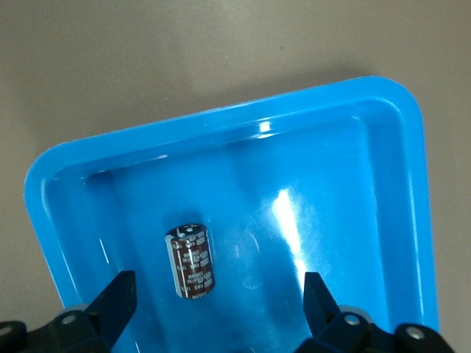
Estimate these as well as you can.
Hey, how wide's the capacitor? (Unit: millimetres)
29 mm.

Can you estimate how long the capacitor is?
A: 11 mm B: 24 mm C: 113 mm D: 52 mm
D

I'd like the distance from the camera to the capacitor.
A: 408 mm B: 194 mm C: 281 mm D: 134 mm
B

